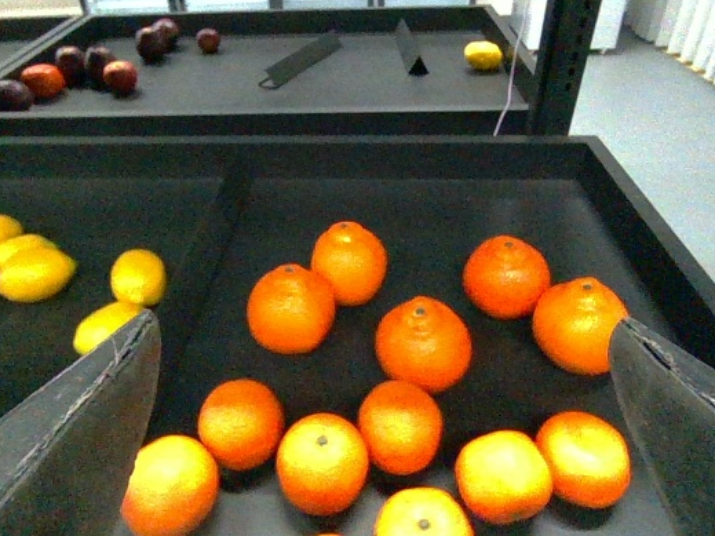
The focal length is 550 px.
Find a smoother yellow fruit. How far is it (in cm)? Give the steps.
Pixel: (138, 277)
Edges: (110, 277), (166, 277)
Apparent span = 166 - 110 = 56 px
Real span ≈ 6.5 cm
Distance from the camera = focal length × real span / apparent span = 550 × 6.5 / 56 = 63.8 cm
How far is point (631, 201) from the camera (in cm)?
75.5
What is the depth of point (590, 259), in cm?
74.6
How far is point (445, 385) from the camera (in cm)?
53.8
